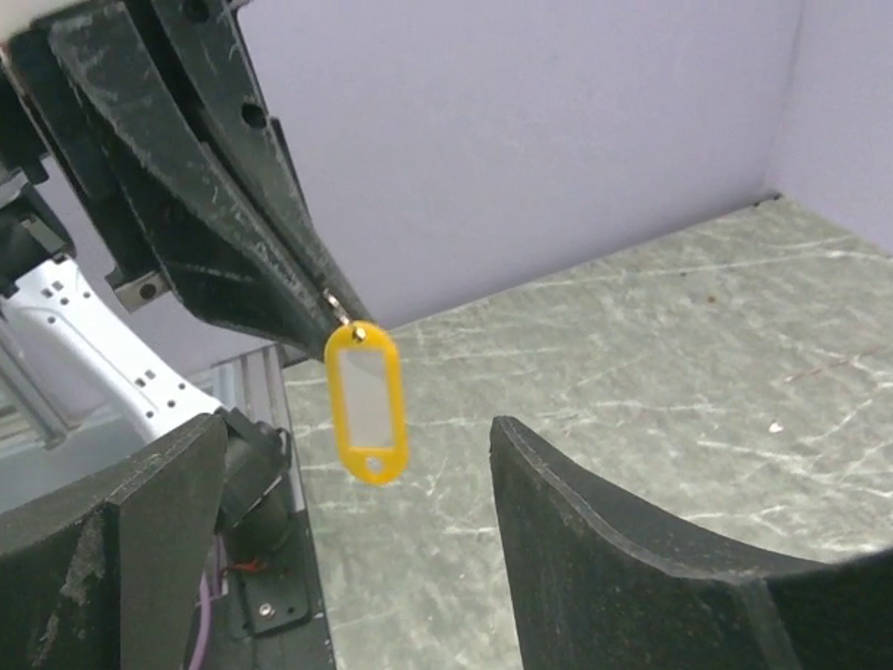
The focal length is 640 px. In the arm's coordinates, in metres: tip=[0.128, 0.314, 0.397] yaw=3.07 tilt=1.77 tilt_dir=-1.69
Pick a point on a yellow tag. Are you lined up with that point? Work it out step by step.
Yellow tag: at (360, 351)
Where the gripper would land if it went straight down: below the picture
Error right in the picture: about -0.001 m
Error up in the picture: about 0.036 m
Picture right, in the arm's axes = (cos(yaw), sin(yaw)) = (cos(3.07), sin(3.07)) = (-0.997, 0.072)
Picture up, in the arm's axes = (-sin(yaw), cos(yaw)) = (-0.072, -0.997)
Move = error right * picture right + error up * picture up = -0.001 * (-0.997, 0.072) + 0.036 * (-0.072, -0.997) = (-0.002, -0.036) m
Target = tip + move = (0.128, 0.314) + (-0.002, -0.036) = (0.126, 0.278) m
Length of the move = sqrt((-0.002)^2 + (-0.036)^2) = 0.036 m
Lined up (within 0.02 m)? 0.036 >= 0.02, so no
